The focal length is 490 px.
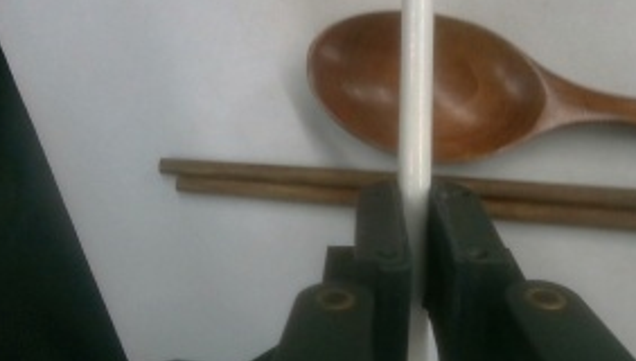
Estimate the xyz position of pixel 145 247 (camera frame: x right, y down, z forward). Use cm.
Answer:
(-4.8, 1.9, 14.3)

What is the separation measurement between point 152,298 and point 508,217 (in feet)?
0.338

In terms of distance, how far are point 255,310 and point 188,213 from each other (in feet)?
0.110

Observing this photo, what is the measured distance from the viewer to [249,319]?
140mm

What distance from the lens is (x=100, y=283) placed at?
0.468ft

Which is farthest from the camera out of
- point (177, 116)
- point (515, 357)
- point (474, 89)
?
point (177, 116)

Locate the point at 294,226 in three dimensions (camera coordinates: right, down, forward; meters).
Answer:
(-0.006, 0.013, 0.142)

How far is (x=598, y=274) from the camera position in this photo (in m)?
0.136

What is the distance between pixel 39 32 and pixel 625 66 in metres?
0.176

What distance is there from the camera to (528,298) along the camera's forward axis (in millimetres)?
65

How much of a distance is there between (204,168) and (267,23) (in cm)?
4.7

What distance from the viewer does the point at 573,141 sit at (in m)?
0.141

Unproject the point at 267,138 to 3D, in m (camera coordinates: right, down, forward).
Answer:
(-0.014, -0.012, 0.145)

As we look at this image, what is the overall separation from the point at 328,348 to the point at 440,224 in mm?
33

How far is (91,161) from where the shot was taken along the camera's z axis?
0.480ft

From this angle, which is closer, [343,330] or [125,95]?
[343,330]

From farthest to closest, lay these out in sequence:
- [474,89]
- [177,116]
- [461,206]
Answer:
[177,116]
[474,89]
[461,206]

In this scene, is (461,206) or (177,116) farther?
(177,116)

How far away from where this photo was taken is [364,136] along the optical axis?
0.129 meters

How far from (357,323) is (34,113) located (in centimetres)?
12.6

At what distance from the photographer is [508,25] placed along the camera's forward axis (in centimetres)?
14.6

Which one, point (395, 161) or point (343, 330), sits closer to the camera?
point (343, 330)

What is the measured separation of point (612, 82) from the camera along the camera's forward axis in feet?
0.467
